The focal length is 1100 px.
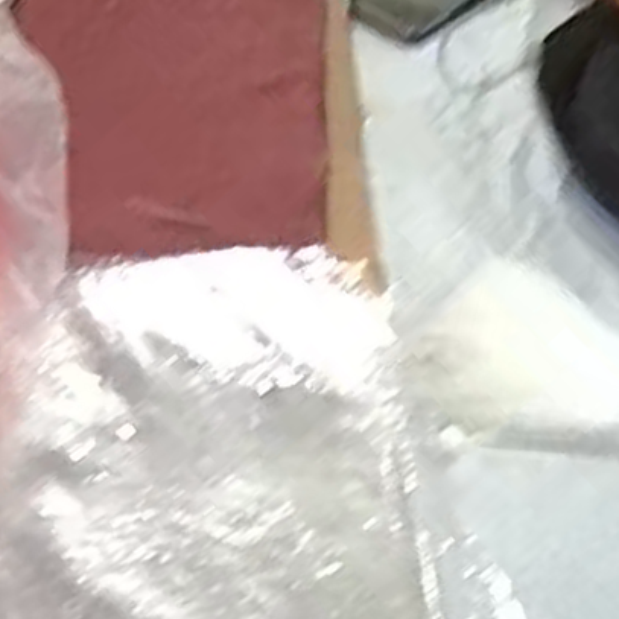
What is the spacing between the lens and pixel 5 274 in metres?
0.568

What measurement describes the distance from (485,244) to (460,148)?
10.6 cm

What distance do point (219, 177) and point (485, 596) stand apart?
36.5cm

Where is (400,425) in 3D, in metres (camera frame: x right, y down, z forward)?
(0.056, 0.072, 0.682)

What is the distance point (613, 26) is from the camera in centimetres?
89.3

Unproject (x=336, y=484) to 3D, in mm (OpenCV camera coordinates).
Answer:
(16, 104, 648)

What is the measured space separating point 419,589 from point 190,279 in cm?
25.4

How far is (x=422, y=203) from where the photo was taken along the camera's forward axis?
2.710 ft

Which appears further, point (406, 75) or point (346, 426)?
point (406, 75)

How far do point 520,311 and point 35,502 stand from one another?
35.4 centimetres

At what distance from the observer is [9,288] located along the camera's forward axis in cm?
57.2

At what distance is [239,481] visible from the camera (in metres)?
0.638

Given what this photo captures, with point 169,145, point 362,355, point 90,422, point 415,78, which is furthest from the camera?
point 415,78

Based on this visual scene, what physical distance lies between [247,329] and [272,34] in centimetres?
34.3

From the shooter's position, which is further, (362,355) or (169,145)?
(169,145)

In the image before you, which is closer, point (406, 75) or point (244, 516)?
point (244, 516)

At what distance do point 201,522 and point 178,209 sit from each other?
25.6 centimetres

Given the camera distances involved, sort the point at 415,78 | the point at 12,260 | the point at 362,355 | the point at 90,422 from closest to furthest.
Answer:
the point at 12,260, the point at 90,422, the point at 362,355, the point at 415,78

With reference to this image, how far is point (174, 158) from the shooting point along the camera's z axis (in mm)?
802

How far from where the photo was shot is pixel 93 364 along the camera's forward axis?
66.0 cm

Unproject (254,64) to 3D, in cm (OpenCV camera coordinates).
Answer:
(-4.6, -19.7, 91.1)

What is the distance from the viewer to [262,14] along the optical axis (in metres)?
0.966

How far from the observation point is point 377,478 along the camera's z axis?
65.3cm
